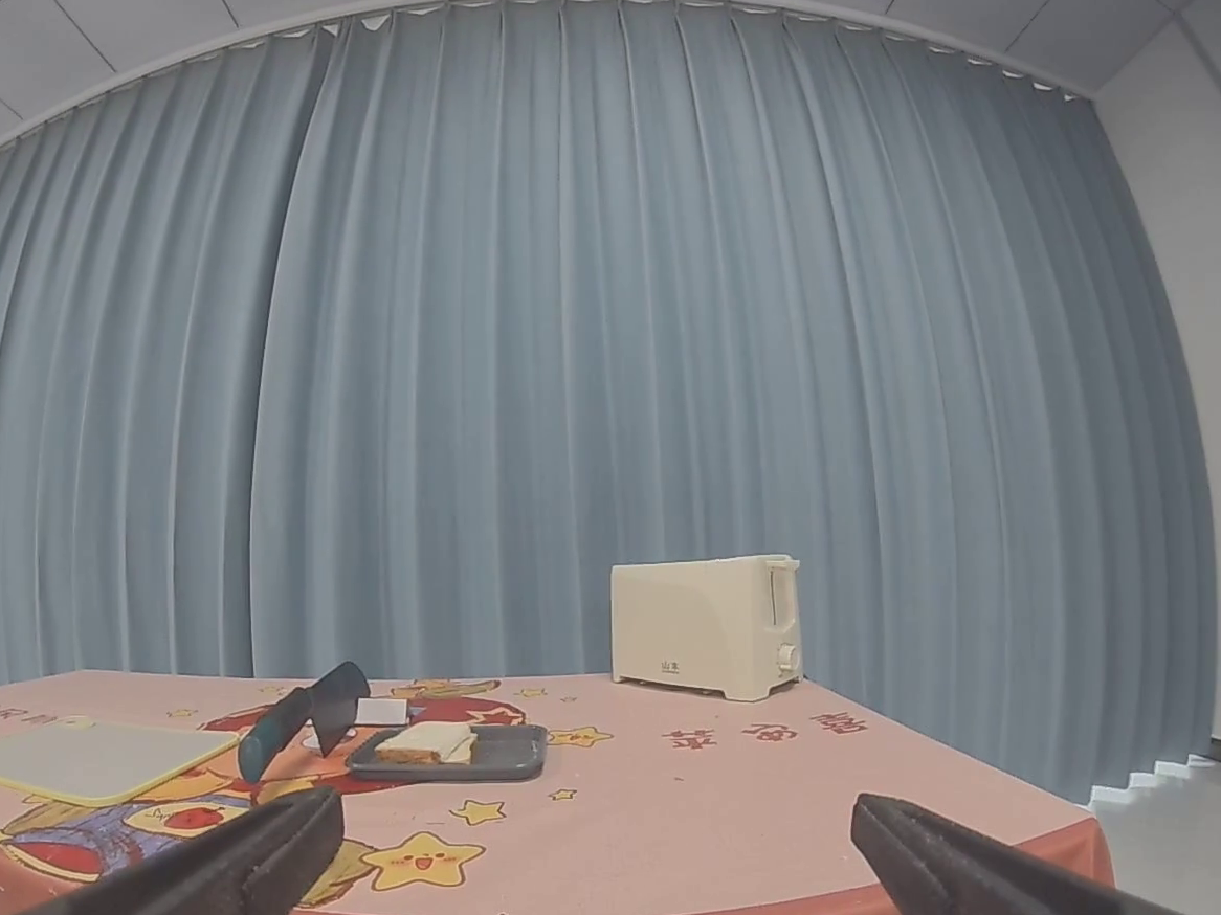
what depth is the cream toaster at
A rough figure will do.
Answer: 0.60 m
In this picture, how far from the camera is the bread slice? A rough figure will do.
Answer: 0.40 m
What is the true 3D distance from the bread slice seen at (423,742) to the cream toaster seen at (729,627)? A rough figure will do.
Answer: 0.35 m
